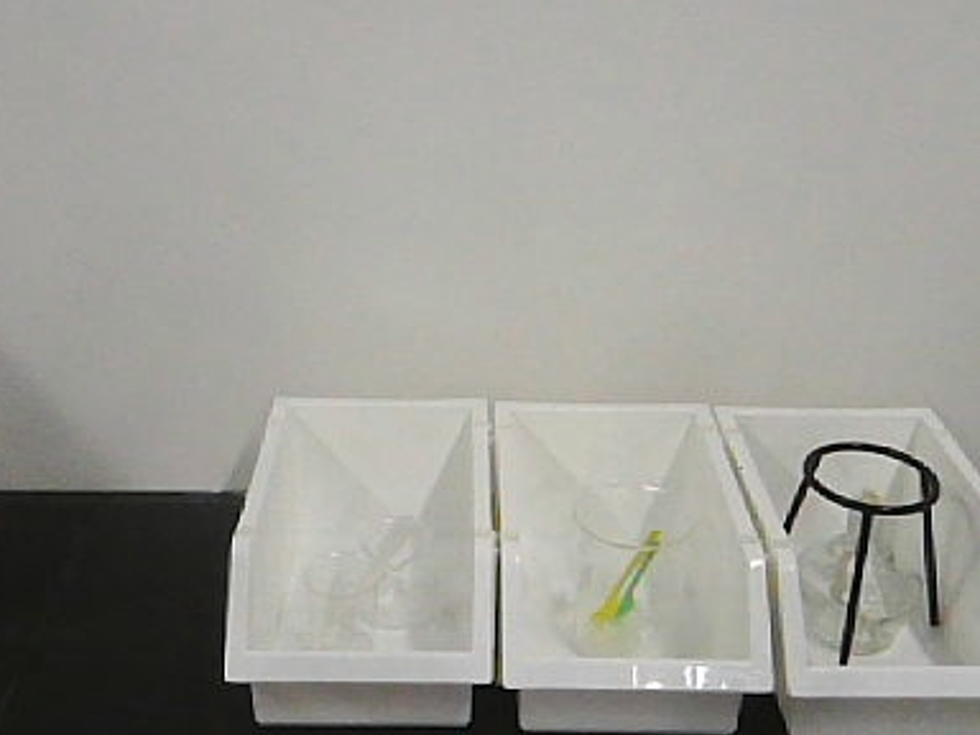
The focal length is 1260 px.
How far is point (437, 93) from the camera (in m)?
0.87
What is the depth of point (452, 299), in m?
0.94
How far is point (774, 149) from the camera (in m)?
0.88
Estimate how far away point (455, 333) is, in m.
0.94
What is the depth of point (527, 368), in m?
0.96
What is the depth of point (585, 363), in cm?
95.2
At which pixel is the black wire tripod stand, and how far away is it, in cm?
(807, 486), 89.4 cm
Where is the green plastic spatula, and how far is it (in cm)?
(623, 598), 83.3 cm
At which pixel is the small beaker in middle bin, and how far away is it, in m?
(611, 521), 0.905 m
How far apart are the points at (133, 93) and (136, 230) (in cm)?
9.9
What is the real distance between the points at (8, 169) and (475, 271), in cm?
34.4
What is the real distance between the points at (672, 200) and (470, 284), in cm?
15.8
